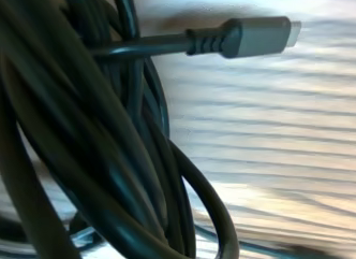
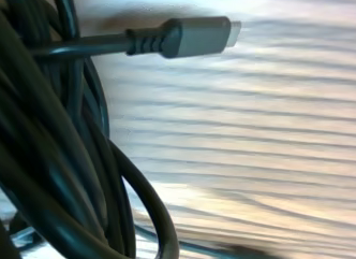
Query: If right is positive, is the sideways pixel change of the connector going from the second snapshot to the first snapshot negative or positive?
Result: positive
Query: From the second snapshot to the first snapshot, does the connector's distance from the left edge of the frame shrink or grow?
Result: grow
